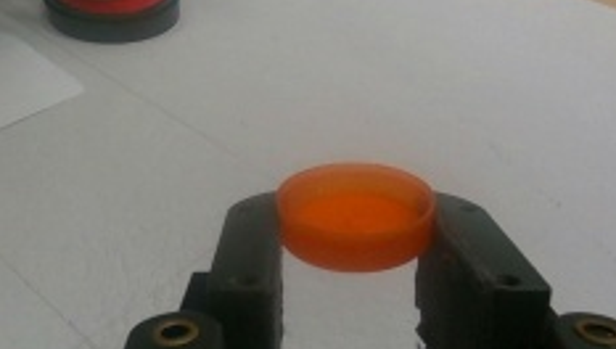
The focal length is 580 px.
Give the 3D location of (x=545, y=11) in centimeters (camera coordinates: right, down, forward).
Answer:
(15.1, -10.3, 37.2)

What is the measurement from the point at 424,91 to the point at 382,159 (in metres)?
0.064

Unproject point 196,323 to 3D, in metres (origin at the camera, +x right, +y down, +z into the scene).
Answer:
(-0.014, 0.018, 0.070)

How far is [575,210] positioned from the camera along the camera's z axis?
22.8 centimetres

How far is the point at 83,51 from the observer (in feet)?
0.915

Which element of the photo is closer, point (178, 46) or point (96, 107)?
point (96, 107)

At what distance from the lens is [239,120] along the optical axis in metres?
0.250

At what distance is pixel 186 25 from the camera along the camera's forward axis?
1.023ft

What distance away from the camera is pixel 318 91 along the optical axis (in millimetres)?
274

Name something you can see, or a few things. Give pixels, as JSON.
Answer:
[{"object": "shallow orange cap", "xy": [355, 215]}]

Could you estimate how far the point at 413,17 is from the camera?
34.7 centimetres

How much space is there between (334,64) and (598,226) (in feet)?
0.475

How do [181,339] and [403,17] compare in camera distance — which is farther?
[403,17]

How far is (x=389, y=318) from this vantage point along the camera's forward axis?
179mm

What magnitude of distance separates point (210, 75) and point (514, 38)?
0.594 feet

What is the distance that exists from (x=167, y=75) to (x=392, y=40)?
4.98 inches

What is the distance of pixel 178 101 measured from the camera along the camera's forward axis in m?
0.256
